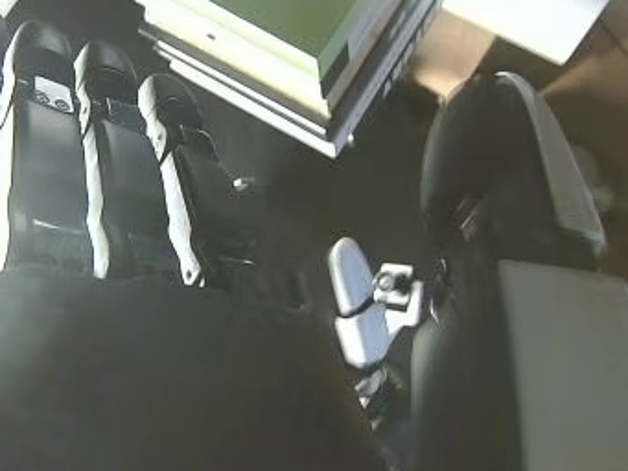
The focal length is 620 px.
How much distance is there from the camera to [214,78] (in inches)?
20.71

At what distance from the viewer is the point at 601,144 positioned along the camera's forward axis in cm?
234.7

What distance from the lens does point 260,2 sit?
1.293ft

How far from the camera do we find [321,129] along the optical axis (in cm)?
49.9

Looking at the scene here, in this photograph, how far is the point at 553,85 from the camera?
83.02 inches
